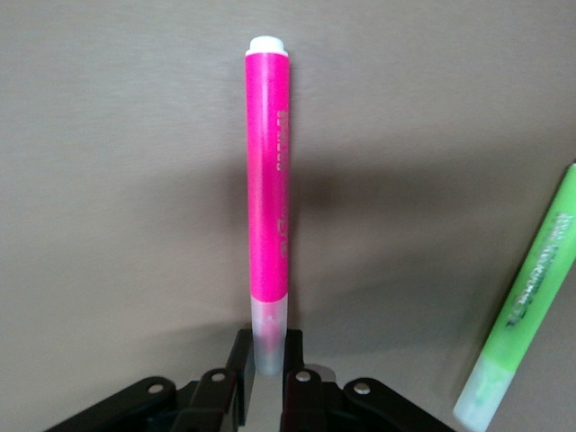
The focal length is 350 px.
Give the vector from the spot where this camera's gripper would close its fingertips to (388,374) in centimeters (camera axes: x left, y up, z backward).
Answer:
(-5.9, -1.4, -0.7)

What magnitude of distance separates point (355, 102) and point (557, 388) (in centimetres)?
17.7

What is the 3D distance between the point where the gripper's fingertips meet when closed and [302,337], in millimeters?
24

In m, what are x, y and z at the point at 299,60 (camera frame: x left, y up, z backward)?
(-0.003, 0.060, -0.130)

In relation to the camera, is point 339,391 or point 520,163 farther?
point 520,163

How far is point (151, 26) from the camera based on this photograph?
0.126 metres

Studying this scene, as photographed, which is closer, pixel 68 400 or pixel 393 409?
pixel 393 409

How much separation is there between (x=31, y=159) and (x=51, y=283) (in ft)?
0.183

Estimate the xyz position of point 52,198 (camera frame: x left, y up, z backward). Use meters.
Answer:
(0.100, 0.009, -0.145)

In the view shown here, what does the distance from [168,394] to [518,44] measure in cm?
17.4

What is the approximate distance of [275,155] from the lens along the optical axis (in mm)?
121

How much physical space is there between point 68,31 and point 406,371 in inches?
8.02

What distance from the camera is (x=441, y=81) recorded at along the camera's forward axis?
0.133m

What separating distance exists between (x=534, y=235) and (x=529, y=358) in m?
0.065

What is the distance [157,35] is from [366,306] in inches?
5.54

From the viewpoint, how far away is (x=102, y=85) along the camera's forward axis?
0.432 feet

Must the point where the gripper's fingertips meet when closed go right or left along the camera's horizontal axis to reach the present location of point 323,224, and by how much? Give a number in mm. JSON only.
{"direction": "right", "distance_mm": 24}

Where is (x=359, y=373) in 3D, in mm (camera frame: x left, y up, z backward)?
(-34, -76, -172)

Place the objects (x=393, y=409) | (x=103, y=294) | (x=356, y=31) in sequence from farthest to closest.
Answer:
(x=103, y=294) > (x=356, y=31) > (x=393, y=409)

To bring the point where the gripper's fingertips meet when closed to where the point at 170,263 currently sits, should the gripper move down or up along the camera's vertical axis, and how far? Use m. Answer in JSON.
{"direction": "up", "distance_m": 0.043}

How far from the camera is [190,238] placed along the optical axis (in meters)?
0.150

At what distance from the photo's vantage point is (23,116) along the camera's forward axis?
0.442ft

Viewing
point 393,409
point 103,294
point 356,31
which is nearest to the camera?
point 393,409

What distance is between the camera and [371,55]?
0.130 meters

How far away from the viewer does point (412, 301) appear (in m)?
0.161

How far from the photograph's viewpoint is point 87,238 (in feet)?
0.493

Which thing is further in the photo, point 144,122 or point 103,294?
point 103,294
